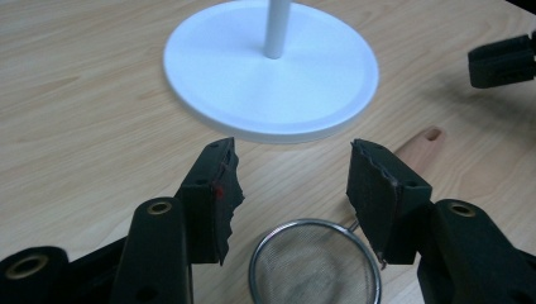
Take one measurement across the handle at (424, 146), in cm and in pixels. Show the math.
Physical span: about 2.2 cm
Opposite edges: (414, 137), (435, 157)
Apparent span = sqrt((435 - 414)^2 + (157 - 137)^2) = 29 px
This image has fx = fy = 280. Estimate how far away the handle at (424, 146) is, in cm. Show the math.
Distance = focal length * physical span / apparent span = 280 * 2.2 / 29 = 21.2 cm
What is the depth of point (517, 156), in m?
0.238
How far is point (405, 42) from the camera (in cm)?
32.7
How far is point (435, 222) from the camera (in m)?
0.068
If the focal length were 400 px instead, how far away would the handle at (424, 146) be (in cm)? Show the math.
Distance = focal length * physical span / apparent span = 400 * 2.2 / 29 = 30.3 cm
